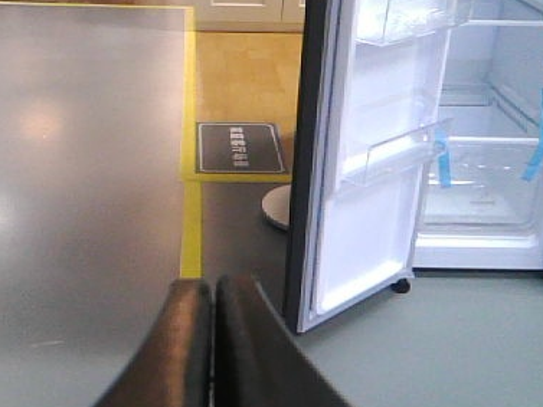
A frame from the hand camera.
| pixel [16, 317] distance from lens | 157 centimetres |
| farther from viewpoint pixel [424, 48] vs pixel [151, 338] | Pixel [424, 48] |
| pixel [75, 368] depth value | 144 centimetres |
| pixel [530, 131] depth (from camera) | 183 centimetres |
